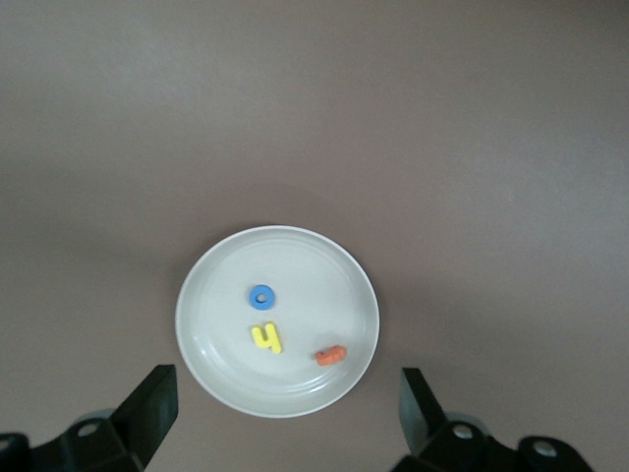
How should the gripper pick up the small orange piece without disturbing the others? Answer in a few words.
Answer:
Pinch it gently from above
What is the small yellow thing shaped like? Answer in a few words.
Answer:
The number four
what depth is pixel x=323, y=443 at
Give it in m. Roughly is fine.
Answer:
0.42 meters
How much more depth does pixel x=263, y=153 have than pixel x=410, y=381 (m)? Roughly is fine.
Answer:
0.24 meters
Judging from the image, how far is pixel x=369, y=392 from pixel x=130, y=450 (m)? Roughly is fine.
Answer:
0.33 meters
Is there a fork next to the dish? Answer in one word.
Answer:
No
What's the z-distance of the beige plate near x=277, y=321 from the camera (m)? Roughly is fine.
Answer:
0.39 meters
